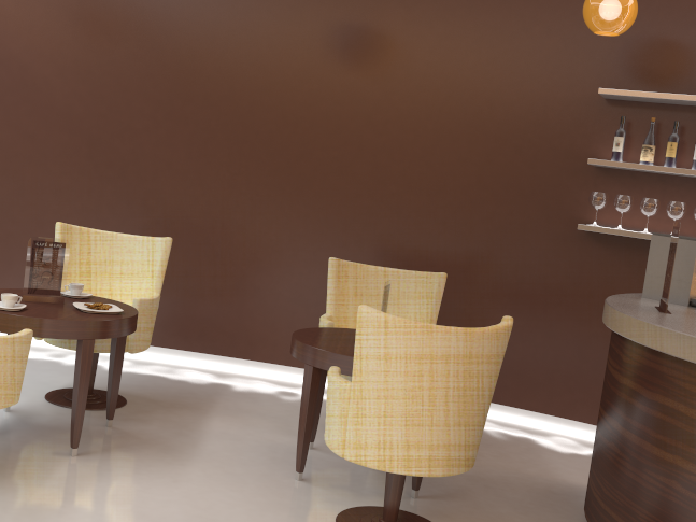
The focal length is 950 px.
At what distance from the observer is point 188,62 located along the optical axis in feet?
22.3

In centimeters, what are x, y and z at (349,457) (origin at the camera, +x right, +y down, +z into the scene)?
(0, 82, 399)

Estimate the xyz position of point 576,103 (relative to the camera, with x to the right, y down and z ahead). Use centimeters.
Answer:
(151, -104, 634)

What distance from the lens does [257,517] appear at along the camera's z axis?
4.17 meters

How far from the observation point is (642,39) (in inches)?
243

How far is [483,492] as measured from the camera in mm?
4951

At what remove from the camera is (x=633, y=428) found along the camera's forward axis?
401 cm

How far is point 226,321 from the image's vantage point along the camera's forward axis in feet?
22.8

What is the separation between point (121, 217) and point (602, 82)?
3.49m

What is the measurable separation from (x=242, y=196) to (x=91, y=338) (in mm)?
2472

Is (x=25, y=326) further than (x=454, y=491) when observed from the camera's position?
No

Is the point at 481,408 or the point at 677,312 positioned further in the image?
the point at 677,312

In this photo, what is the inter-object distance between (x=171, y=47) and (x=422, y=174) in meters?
2.01

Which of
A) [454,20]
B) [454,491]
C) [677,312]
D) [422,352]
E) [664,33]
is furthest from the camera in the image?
[454,20]

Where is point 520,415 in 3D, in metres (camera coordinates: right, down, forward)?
(1.20, 1.08, 6.66)

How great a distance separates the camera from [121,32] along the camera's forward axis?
6.79 meters

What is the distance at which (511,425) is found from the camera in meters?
6.47

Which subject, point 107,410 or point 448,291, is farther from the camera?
point 448,291

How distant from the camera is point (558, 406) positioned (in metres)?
6.46

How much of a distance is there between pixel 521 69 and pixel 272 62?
1736 millimetres

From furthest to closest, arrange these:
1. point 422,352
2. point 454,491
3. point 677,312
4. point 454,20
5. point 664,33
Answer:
1. point 454,20
2. point 664,33
3. point 454,491
4. point 677,312
5. point 422,352

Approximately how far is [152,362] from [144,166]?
1.42m

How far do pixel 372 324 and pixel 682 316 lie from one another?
1448 mm
